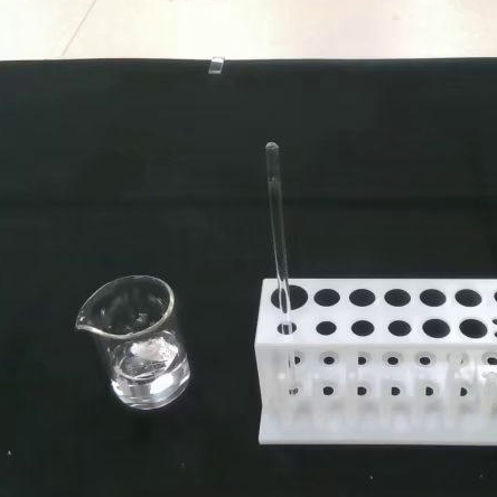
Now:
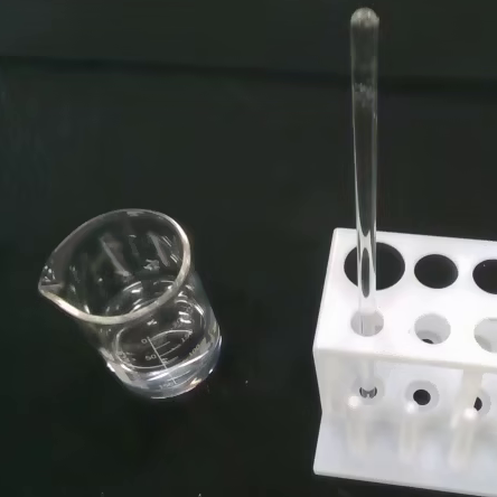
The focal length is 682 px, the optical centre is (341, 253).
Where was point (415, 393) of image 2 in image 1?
[323, 388]
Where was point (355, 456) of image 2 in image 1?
[286, 428]
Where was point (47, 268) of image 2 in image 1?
[80, 315]
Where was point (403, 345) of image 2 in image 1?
[309, 337]
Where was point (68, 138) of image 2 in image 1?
[65, 251]
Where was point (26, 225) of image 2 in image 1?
[39, 310]
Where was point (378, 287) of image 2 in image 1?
[292, 308]
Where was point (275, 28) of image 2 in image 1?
[211, 170]
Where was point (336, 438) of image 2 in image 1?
[272, 419]
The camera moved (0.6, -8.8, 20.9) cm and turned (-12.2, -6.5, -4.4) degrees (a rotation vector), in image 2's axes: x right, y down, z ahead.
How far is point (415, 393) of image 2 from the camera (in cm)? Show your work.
Match in image 1: (323, 388)
Lens distortion: small
Corrected for the turn = (323, 388) rotated by (12.2, 6.5, 4.4) degrees = (396, 242)
Parallax in y = 242 - 393 = -151 px
Pixels from centre = 242 - 253 = -11 px
Depth = (focal length * move down - pixels from centre * move ahead) / parallax = (682 * (-8.8) - (-11) * 20.9) / (-151) = (-6001.6 - (-229.9)) / (-151) = -5771.7 / (-151) = 38.2 cm
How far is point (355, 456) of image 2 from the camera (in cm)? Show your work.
Match in image 1: (286, 428)
Lens distortion: small
Corrected for the turn = (286, 428) rotated by (12.2, 6.5, 4.4) degrees = (357, 277)
Parallax in y = 277 - 456 = -179 px
Pixels from centre = 277 - 253 = 24 px
Depth = (focal length * move down - pixels from centre * move ahead) / parallax = (682 * (-8.8) - 24 * 20.9) / (-179) = (-6001.6 - 501.6) / (-179) = -6503.2 / (-179) = 36.3 cm
